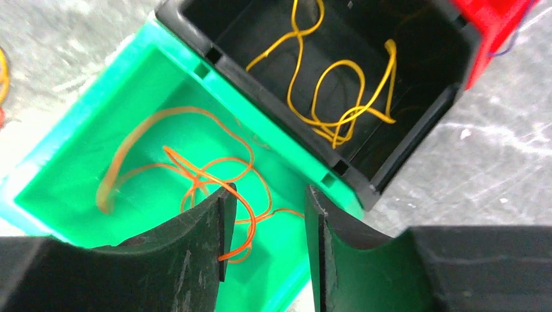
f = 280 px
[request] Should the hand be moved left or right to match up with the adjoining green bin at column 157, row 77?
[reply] That's left.
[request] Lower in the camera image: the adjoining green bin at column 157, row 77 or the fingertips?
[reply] The fingertips are lower in the camera image.
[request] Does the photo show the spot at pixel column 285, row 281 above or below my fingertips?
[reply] The spot at pixel column 285, row 281 appears below the fingertips in the photo.
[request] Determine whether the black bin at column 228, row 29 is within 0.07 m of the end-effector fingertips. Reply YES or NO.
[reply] NO
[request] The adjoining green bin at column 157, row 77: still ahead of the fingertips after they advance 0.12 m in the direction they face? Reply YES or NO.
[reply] NO
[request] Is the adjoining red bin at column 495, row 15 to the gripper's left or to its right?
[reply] I'd say right.
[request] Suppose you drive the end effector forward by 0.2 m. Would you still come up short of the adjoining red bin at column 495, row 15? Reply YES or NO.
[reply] NO
